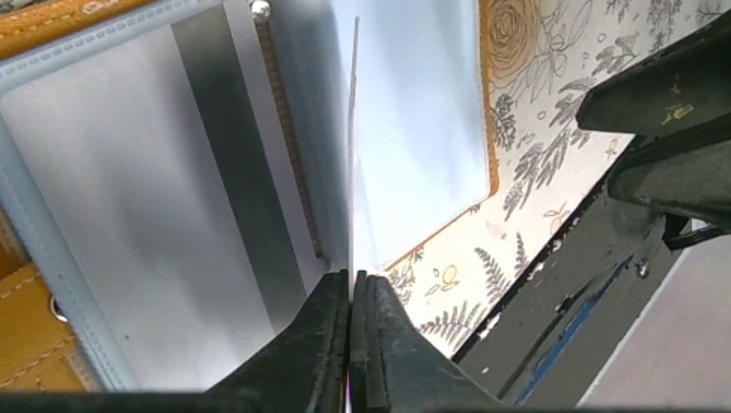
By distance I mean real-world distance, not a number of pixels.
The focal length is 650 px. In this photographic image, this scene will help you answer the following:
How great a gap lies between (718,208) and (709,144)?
2.6 cm

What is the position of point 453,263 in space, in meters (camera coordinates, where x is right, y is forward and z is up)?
(0.032, 0.238, -0.021)

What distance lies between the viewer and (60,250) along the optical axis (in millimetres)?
120

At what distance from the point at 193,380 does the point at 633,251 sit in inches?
10.83

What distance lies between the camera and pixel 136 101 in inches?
4.84

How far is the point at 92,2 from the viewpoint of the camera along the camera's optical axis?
0.388 ft

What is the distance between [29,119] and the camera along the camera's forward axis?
110mm

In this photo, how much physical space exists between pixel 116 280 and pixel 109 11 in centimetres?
5.2

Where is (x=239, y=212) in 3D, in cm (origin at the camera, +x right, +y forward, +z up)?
(-2.9, 14.8, -0.1)

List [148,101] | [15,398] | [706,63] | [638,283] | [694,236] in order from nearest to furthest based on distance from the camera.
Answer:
1. [15,398]
2. [148,101]
3. [706,63]
4. [694,236]
5. [638,283]

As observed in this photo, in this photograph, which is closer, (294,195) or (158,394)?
(158,394)

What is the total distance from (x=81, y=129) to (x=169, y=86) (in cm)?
1.9

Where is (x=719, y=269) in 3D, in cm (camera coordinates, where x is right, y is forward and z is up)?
(27.1, 49.1, -4.8)

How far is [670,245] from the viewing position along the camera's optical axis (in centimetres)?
34.4

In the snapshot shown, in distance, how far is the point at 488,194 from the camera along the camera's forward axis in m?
0.217

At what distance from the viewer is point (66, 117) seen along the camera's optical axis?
114 mm

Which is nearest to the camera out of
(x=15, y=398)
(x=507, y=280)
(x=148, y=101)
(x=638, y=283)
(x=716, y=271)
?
(x=15, y=398)

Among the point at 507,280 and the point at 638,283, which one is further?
the point at 638,283

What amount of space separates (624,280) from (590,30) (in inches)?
6.12

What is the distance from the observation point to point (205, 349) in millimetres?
152

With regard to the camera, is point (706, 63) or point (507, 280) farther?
point (507, 280)

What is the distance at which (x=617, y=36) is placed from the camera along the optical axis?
0.276 m

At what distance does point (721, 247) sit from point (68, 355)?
0.474 meters
